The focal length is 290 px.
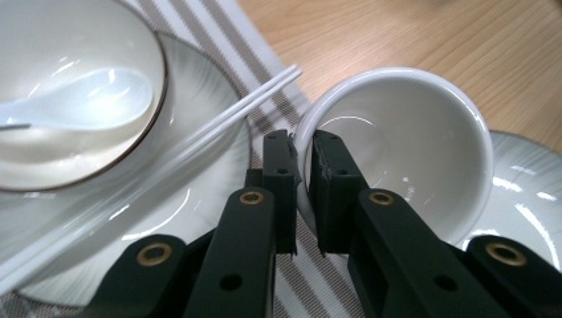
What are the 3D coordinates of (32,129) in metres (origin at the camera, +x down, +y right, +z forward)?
(-0.018, -0.153, 0.176)

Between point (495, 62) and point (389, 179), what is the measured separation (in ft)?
0.635

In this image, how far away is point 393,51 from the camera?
0.819 feet

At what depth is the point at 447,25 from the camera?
0.261 m

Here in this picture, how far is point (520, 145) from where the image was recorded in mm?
199

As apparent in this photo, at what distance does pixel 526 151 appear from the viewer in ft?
0.658

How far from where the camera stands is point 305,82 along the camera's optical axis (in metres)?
0.235

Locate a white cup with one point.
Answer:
[424,133]

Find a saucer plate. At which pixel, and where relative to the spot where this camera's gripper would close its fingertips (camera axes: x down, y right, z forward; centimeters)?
[204,192], offset (1.7, -6.2, 8.6)

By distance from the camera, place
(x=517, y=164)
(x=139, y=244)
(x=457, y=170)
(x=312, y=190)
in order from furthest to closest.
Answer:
(x=517, y=164) → (x=457, y=170) → (x=312, y=190) → (x=139, y=244)

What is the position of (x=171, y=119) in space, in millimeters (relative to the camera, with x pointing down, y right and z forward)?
(-29, -80, 213)

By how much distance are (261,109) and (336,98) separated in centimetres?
12.5

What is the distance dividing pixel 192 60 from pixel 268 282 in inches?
7.31

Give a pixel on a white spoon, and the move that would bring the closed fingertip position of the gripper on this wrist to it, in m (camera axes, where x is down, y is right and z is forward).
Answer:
[85,100], offset (-0.042, -0.130, 0.062)

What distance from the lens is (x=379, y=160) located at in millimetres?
160

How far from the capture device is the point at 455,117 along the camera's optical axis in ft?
0.376

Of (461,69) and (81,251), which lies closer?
(81,251)

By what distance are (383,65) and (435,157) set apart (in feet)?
0.452

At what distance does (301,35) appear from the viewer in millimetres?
245

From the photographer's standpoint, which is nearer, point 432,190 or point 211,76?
point 432,190
